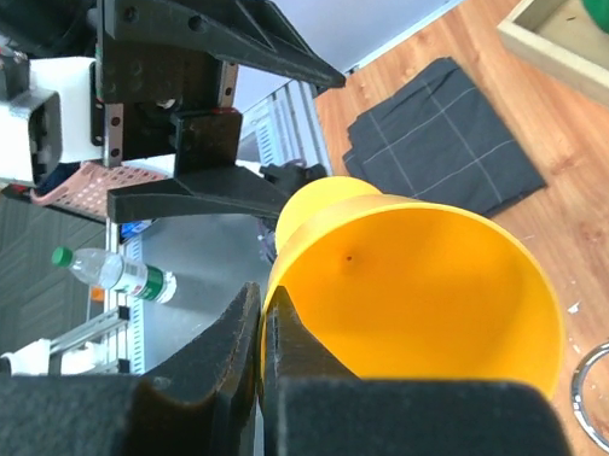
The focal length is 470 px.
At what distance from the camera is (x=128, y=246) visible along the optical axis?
101.6 cm

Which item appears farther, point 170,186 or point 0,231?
point 0,231

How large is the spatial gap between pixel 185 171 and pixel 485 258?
21.1cm

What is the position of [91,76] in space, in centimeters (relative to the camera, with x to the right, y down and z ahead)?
(-11.6, -8.2, 25.0)

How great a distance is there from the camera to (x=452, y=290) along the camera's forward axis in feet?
0.593

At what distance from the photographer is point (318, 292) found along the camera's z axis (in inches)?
7.85

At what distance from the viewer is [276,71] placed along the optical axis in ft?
0.798

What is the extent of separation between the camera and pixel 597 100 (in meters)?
0.554

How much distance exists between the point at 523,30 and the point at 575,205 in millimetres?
226

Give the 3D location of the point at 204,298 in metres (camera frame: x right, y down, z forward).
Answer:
(-0.177, 0.126, 0.828)

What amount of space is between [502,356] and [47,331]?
2.939 metres

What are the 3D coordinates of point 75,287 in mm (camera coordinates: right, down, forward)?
(-1289, 336, 2579)

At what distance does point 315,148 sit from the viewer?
792 millimetres

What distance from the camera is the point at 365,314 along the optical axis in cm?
19.9

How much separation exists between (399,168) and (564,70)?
224 mm

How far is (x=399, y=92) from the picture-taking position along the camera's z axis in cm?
69.9

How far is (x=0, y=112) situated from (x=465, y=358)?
22.7 cm

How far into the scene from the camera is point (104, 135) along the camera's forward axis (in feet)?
0.881

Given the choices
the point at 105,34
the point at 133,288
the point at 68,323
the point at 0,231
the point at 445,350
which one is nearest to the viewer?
the point at 445,350

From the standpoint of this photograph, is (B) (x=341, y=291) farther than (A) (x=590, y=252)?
No

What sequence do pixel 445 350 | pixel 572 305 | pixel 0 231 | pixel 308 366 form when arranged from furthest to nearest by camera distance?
pixel 0 231 > pixel 572 305 > pixel 445 350 > pixel 308 366

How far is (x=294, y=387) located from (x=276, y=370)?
0.158 ft

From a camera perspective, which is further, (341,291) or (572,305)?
(572,305)
